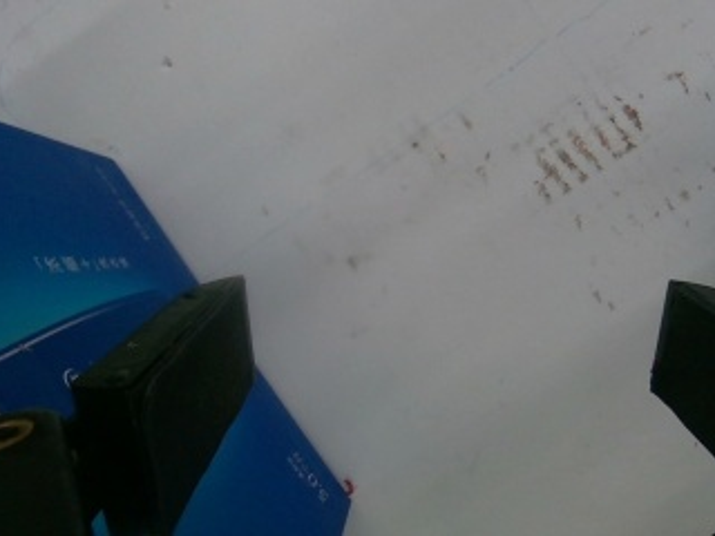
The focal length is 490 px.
### Depth to the spot at pixel (503, 514), please. (in mm)
284 mm

### How far off is the spot at pixel (267, 99) from the spot at pixel (503, 514), in mm?
282 mm

### If I'm looking through this camera, how far away is the spot at pixel (512, 101), in mm?
268 mm

### How far is the spot at pixel (267, 99) from where the picture was taken, in mm?
283 mm

### The spot at pixel (523, 108) is it farther from camera than the spot at pixel (669, 374)? Yes or no?
yes

### What's the camera depth reading for the spot at pixel (590, 289), in mm?
270 mm

### How much distance separates the camera from the spot at pixel (439, 479), in mm?
286 mm

